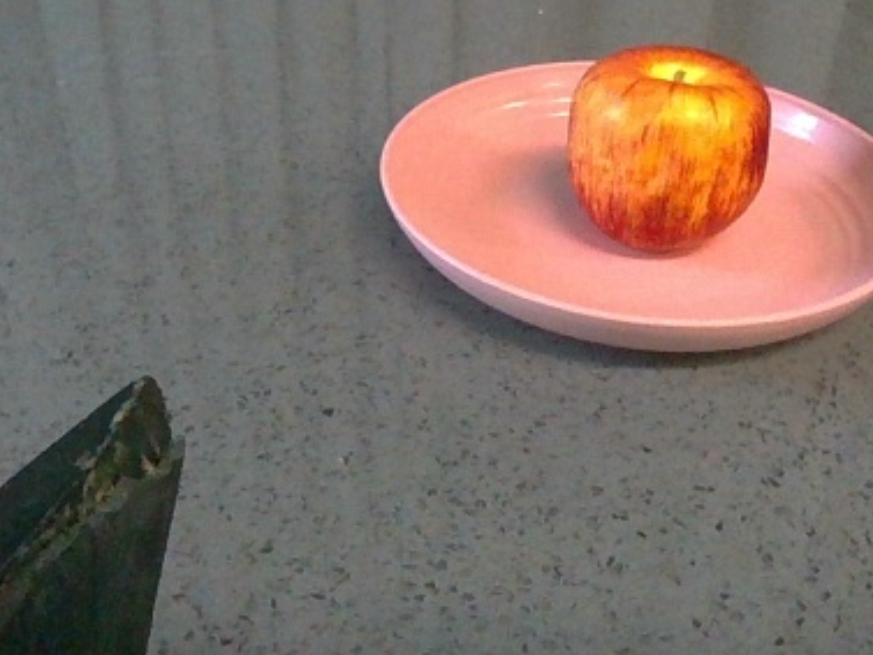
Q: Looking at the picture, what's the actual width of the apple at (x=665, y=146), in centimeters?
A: About 6.6 centimeters across.
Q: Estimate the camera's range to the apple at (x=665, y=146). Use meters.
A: Approximately 0.292 meters.
